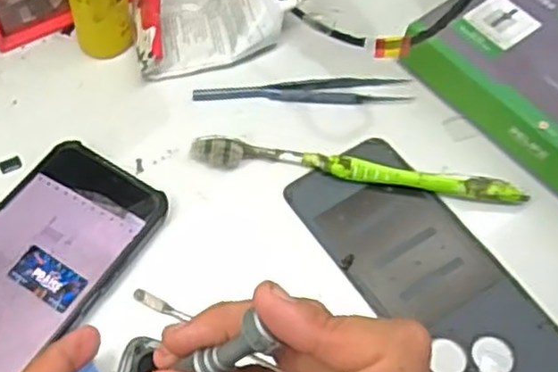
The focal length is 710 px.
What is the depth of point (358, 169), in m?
0.397
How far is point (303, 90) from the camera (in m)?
0.434
